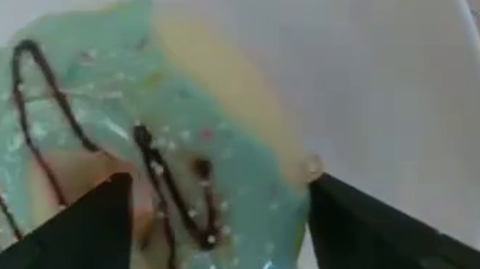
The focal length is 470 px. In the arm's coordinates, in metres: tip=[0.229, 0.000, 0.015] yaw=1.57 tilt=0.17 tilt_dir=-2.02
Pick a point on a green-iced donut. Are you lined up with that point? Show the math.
Green-iced donut: pixel (136, 207)
Where the gripper would land: (230, 199)
Gap right in the picture ~ -0.018 m
Gap up in the picture ~ 0.003 m
Picture right, in the arm's axes = (cos(yaw), sin(yaw)) = (cos(1.57), sin(1.57)) = (0.001, 1.000)
Picture up, in the arm's axes = (-sin(yaw), cos(yaw)) = (-1.000, 0.001)
Move = gap right * picture right + gap up * picture up = -0.018 * (0.001, 1.000) + 0.003 * (-1.000, 0.001) = (-0.003, -0.018) m
Goal = tip + move = (0.229, 0.000) + (-0.003, -0.018) = (0.226, -0.018) m
Distance to move = sqrt((-0.003)**2 + (-0.018)**2) = 0.018 m
Lined up (within 0.02 m)? 0.018 < 0.02, so yes
